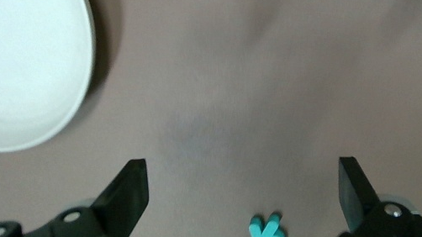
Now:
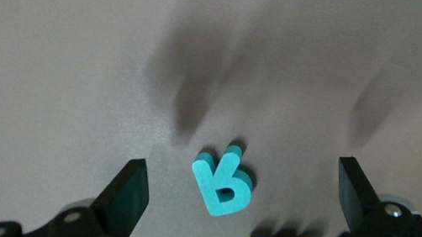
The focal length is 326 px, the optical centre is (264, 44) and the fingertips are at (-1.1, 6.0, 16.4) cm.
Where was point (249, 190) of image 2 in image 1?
out of view
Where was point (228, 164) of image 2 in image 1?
[271, 228]
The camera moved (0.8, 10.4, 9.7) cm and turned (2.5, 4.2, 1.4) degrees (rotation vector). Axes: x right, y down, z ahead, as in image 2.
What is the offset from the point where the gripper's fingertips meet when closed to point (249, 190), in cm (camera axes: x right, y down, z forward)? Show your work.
Match in image 1: out of view, so can't triangulate
Depth by eye ≈ 16.7 cm
Right of the camera = (x − centre x) × depth / focal length = (249 − 264) × 16.7 / 326 = -0.8 cm
Down from the camera = (y − centre y) × depth / focal length = (190 − 44) × 16.7 / 326 = 7.5 cm
From the fingertips = (right, down, depth) − fingertips = (-0.8, 7.5, 16.7) − (-1.1, 6.0, 16.4) = (0.3, 1.5, 0.3) cm
Between the fingers? maybe
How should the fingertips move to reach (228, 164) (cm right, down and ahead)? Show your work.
Match in image 1: (271, 228)
Lens distortion: small
Corrected for the turn = (271, 228) rotated by (-2.5, -4.2, -1.4) degrees = (252, 247)
Disparity in y = 247 − 164 = 83 px
Pixels from centre = 247 − 44 = 203 px
Depth = (focal length × move down − pixels from centre × move ahead) / disparity = (326 × 10.4 − 203 × 9.7) / 83 = (3390.4 − 1969.1) / 83 = 1421.3 / 83 = 17.1 cm
Right of the camera = (x − centre x) × depth / focal length = (228 − 264) × 17.1 / 326 = -1.9 cm
Down from the camera = (y − centre y) × depth / focal length = (164 − 44) × 17.1 / 326 = 6.3 cm
From the fingertips = (right, down, depth) − fingertips = (-1.9, 6.3, 17.1) − (-1.1, 6.0, 16.4) = (-0.8, 0.3, 0.7) cm
Between the fingers? maybe
